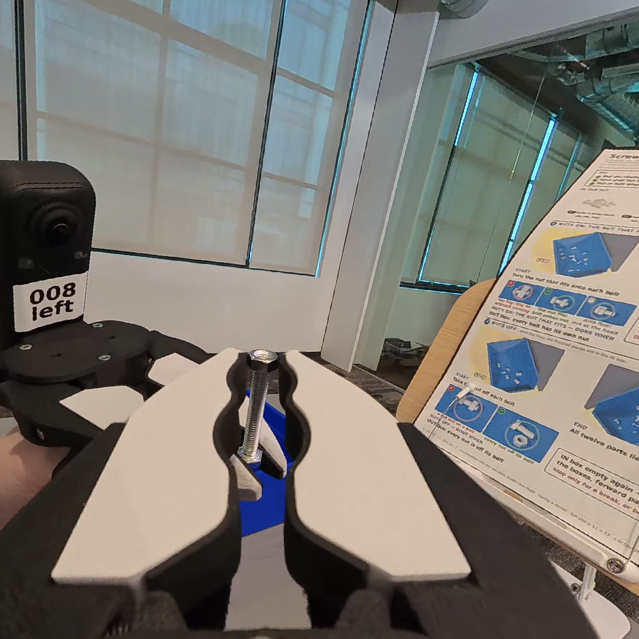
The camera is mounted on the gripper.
Give me the range from the camera to the instruction sheet at pixel (627, 363). 0.43 meters, roughly.
Give me the range from the camera to point (318, 369). 0.11 meters, roughly.
Give me the range from the camera to point (315, 297). 3.84 meters, roughly.
Give me the range from the camera to point (111, 279). 2.70 meters, roughly.
Give me the range from the camera to point (296, 333). 3.81 meters, roughly.
Give me the range from the camera to point (199, 276). 3.09 meters, roughly.
Which is nearer in depth, point (225, 285) or point (632, 445)? Pretty sure it's point (632, 445).
